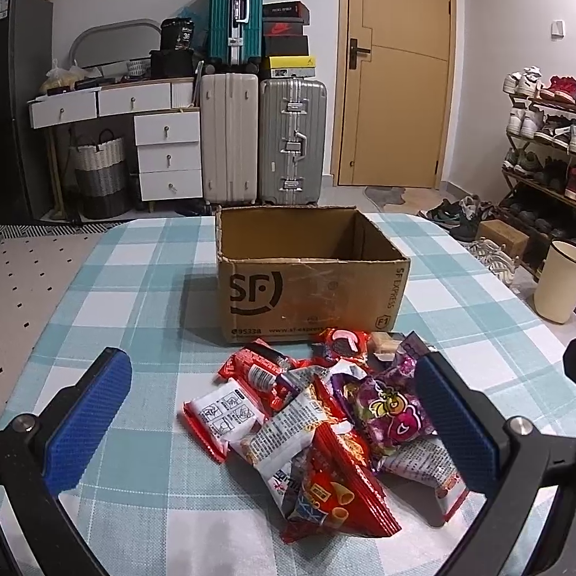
the square cardboard box width: 24.8 cm
further back: the checked tabletop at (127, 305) or the square cardboard box: the checked tabletop
the checked tabletop distance from the square cardboard box at (309, 277): 31.2 cm
